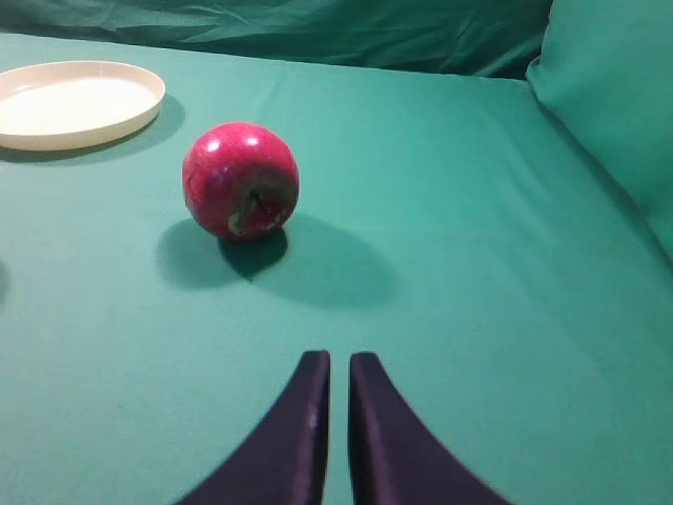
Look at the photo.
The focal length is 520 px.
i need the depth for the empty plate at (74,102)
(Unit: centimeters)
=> ~53.7 cm
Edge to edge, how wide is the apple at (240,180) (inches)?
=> ~3.0 in
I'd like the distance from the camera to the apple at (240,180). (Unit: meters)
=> ~0.327 m
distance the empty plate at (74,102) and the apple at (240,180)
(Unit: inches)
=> ~12.3 in
